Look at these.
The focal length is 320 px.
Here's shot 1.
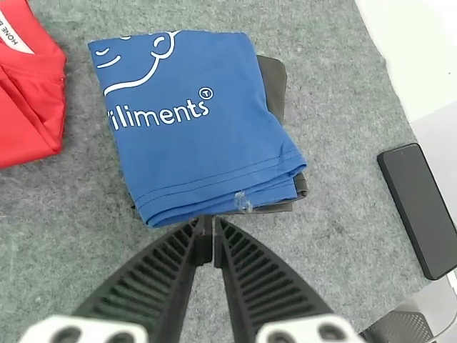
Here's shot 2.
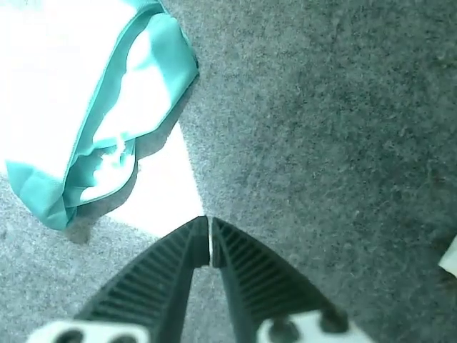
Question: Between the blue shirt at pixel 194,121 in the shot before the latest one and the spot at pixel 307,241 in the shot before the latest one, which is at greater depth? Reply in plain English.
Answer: The spot at pixel 307,241 in the shot before the latest one, it's more distant.

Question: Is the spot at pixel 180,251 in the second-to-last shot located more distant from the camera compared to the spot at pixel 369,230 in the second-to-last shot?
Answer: no

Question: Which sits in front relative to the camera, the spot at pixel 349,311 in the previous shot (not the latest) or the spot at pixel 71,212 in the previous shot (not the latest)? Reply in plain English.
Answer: Should be the spot at pixel 71,212 in the previous shot (not the latest).

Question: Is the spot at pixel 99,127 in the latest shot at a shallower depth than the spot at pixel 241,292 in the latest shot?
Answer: no

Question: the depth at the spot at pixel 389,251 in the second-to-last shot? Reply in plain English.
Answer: It's about 37.6 centimeters away.

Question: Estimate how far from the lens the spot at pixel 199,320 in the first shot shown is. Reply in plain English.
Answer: I'd say 26.4 centimeters.

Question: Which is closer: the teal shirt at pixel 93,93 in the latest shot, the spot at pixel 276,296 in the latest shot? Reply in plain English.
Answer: That's the spot at pixel 276,296 in the latest shot.

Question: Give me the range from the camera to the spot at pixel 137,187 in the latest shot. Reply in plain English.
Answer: Around 26.4 centimeters.

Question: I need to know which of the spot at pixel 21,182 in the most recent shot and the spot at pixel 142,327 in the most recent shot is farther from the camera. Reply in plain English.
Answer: The spot at pixel 21,182 in the most recent shot is further away.

